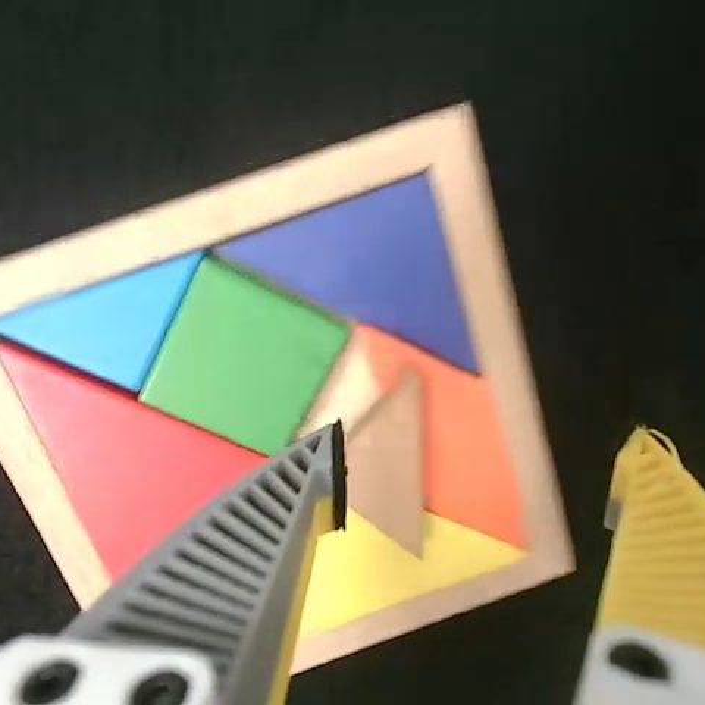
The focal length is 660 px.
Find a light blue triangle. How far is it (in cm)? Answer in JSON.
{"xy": [93, 323], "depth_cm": 14.7}
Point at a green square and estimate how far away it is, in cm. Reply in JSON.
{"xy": [240, 360], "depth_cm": 15.4}
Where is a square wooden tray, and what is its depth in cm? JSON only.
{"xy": [489, 235], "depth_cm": 15.3}
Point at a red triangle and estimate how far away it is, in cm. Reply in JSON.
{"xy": [115, 463], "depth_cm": 15.5}
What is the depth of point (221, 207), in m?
0.144
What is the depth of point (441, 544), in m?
0.174
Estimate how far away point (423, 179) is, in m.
0.148
